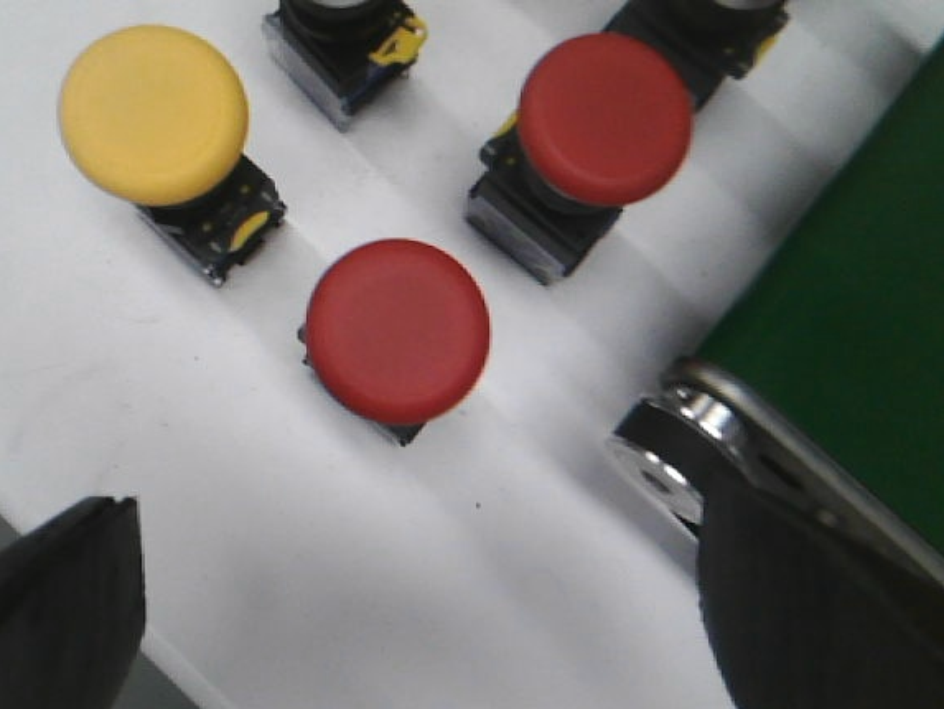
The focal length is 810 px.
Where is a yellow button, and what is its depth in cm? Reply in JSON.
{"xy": [152, 103], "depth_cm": 16.5}
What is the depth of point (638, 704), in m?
0.23
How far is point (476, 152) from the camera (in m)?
0.25
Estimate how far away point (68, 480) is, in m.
0.23
